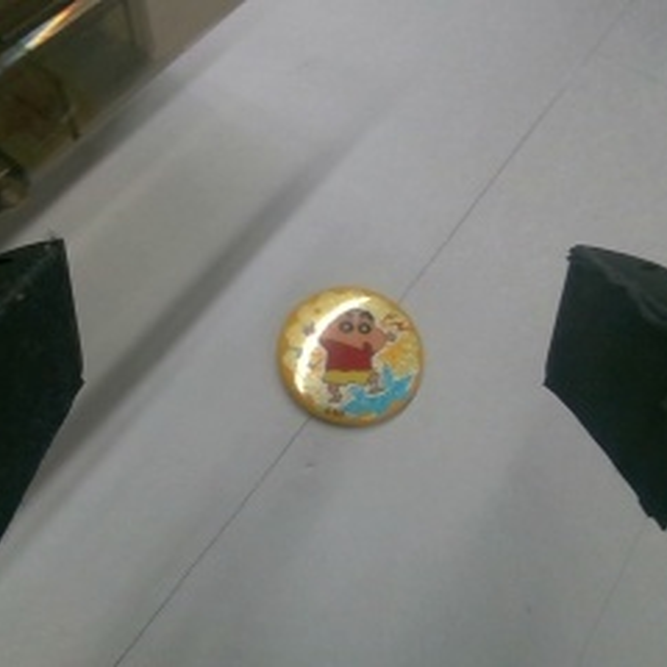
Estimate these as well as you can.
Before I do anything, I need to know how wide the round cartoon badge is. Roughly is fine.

0.04 m, roughly.

